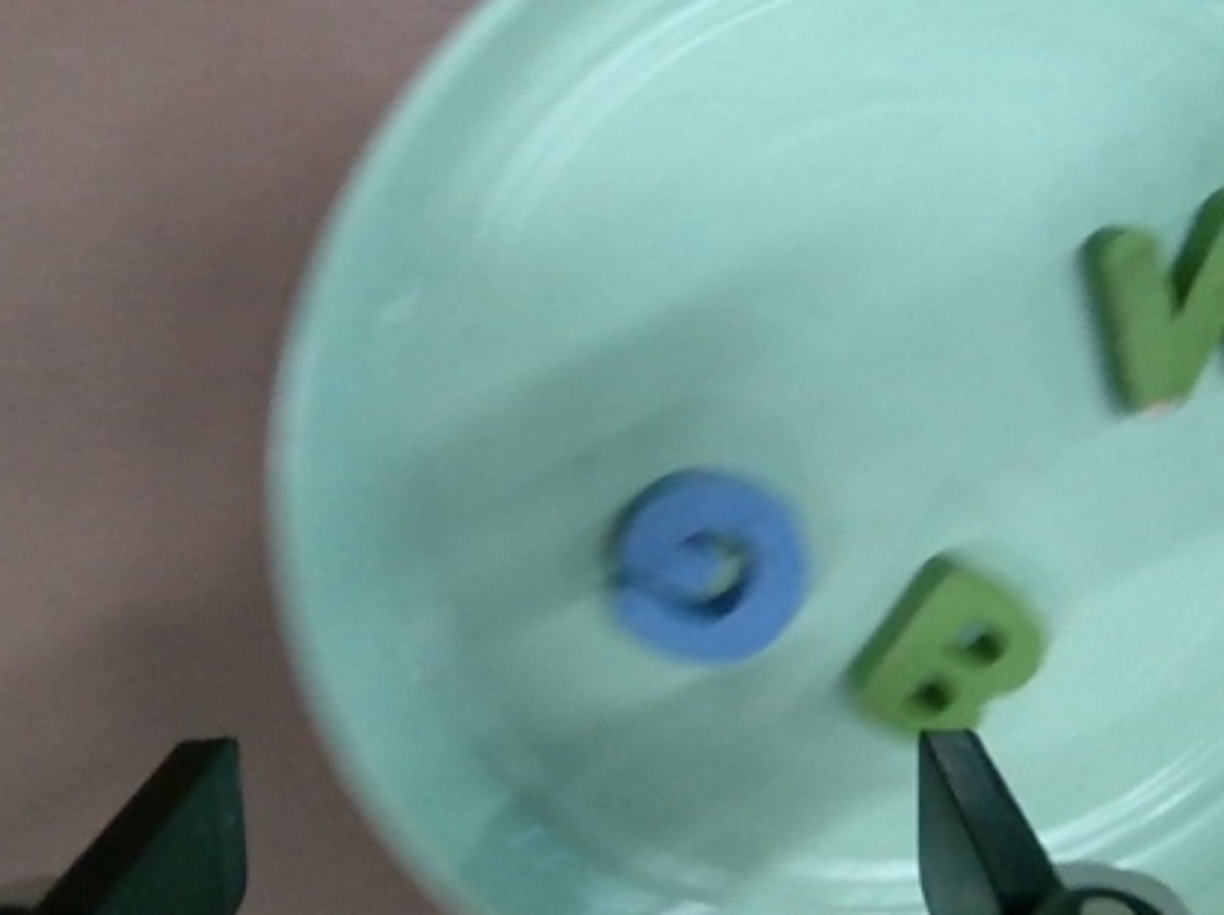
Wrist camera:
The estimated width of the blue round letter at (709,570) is 3 centimeters.
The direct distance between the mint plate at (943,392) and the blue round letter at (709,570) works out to 5 centimeters.
